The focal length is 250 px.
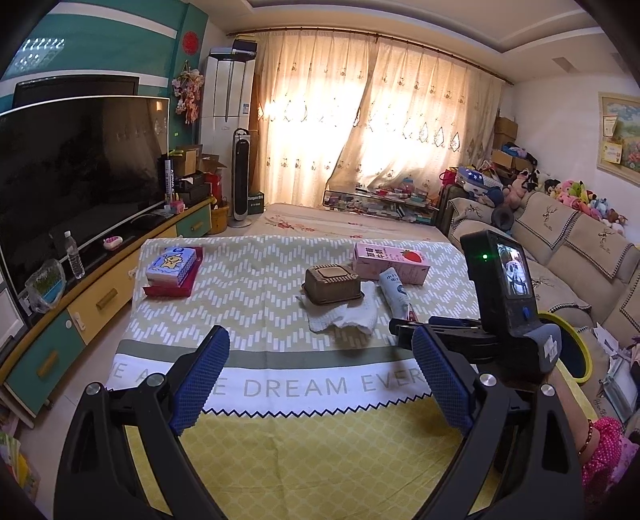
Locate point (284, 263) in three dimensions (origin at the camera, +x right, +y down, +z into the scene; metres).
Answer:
(-0.052, 0.000, 0.381)

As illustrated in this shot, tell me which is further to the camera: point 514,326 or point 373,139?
point 373,139

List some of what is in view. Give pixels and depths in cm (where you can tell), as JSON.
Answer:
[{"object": "sofa", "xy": [560, 249]}, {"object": "tissue pack", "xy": [172, 268], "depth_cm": 28.9}, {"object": "yellow-rimmed bin", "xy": [575, 347]}, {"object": "wrapper", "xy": [394, 289], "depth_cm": 30.9}]

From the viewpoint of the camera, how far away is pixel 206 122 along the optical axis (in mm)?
1916

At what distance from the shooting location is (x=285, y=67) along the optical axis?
6.847ft

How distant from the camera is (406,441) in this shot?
6.23 inches

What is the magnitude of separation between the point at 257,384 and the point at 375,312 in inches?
6.11

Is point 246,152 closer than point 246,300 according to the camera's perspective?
No

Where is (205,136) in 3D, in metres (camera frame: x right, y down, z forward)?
(-1.097, -1.233, 1.981)

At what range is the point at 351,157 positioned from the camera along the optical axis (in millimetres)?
2599

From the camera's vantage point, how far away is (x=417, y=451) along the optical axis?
148 millimetres

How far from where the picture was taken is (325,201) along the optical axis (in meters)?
2.630

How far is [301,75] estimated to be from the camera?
2127mm

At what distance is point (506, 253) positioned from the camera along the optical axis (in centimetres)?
15.6

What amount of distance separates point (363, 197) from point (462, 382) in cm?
265.0

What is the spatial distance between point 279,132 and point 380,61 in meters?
1.439

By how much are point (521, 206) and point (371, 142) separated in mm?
1758

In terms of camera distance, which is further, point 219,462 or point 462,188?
point 462,188
